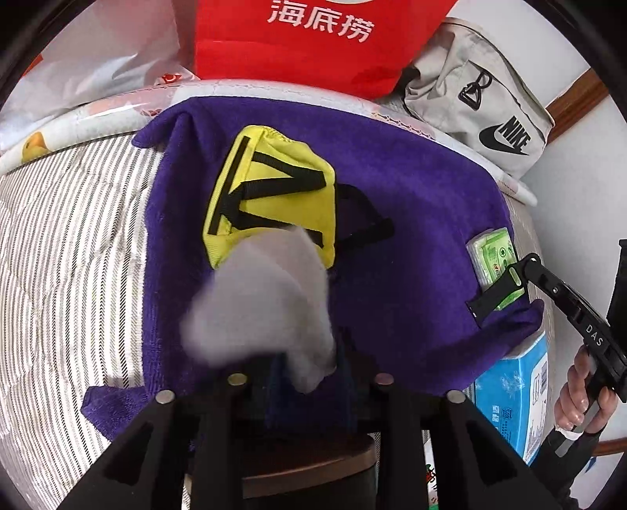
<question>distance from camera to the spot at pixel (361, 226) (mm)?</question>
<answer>The spot at pixel (361, 226) sits about 170 millimeters away.</answer>
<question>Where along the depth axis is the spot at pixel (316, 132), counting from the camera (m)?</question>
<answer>Approximately 0.16 meters.</answer>
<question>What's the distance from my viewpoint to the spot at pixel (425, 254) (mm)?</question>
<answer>185 millimeters or so.</answer>
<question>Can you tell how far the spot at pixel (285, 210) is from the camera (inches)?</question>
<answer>About 5 inches.</answer>
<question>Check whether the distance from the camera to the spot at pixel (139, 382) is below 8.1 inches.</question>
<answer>yes</answer>
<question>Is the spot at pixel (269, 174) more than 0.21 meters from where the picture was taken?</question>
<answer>no</answer>
